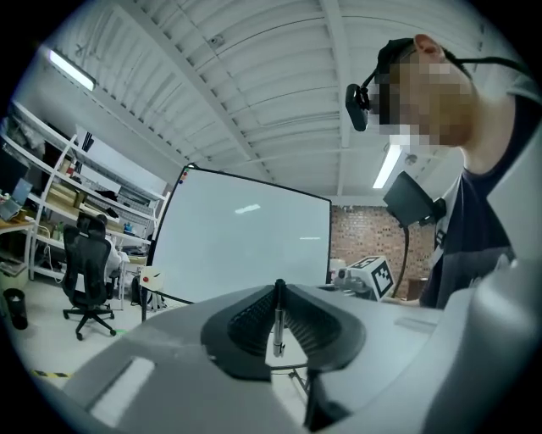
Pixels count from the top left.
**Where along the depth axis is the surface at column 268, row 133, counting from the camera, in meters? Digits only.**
1.658

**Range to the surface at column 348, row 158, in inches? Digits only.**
69.9

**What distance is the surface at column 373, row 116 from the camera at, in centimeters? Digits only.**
103.7

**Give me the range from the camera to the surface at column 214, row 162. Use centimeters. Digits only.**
238.1

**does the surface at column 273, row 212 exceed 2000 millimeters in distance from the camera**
no

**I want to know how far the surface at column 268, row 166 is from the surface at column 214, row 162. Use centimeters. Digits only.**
113.7

